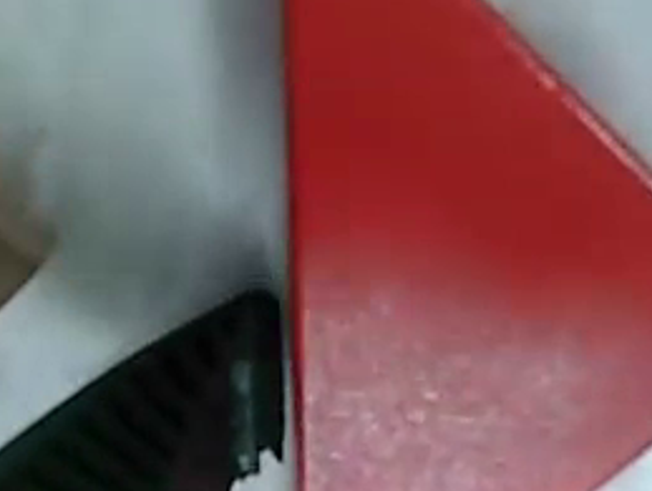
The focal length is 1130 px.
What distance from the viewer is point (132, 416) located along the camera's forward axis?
107 mm

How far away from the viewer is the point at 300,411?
0.386 feet

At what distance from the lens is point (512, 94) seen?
103mm

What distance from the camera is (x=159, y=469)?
10.2cm

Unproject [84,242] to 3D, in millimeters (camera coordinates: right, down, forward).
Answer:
(-25, 0, 116)

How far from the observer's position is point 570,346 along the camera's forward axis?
0.12 metres

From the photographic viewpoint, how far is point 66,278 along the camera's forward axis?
117 millimetres

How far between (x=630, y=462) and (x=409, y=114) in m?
0.05

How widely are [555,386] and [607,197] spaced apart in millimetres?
21

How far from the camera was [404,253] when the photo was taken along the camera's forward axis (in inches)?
4.32

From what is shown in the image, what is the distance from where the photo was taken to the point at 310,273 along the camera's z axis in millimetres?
110

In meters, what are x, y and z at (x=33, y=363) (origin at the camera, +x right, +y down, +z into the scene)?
(-0.031, 0.012, 0.122)

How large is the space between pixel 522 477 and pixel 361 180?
0.04 m

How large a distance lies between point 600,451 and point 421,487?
0.062 ft

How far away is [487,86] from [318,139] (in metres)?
0.02

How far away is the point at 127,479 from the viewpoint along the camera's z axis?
100 millimetres

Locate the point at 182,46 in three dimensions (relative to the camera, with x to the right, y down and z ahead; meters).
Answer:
(-0.014, -0.019, 0.108)

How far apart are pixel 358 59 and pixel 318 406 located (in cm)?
3.7
